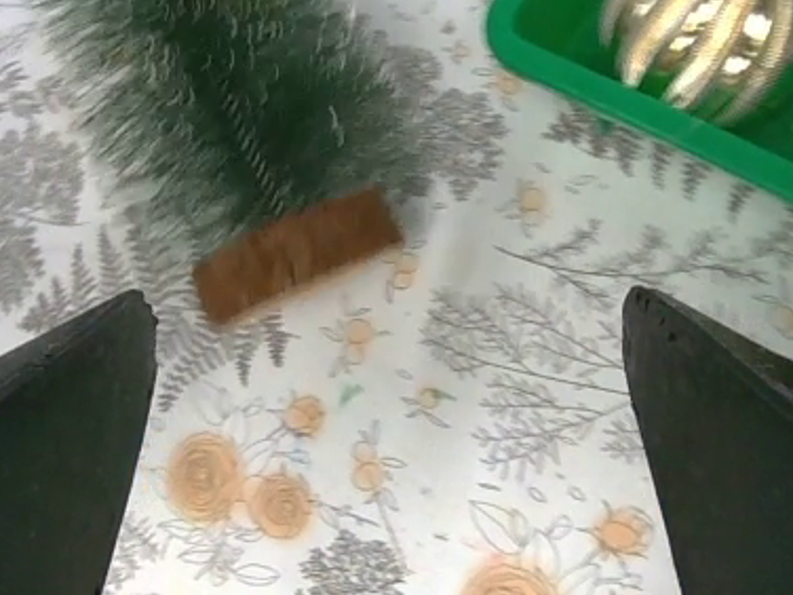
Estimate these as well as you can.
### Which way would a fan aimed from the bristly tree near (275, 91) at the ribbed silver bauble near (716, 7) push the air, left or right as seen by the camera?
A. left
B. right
B.

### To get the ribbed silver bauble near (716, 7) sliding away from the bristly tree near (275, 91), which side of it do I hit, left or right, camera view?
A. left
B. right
A.

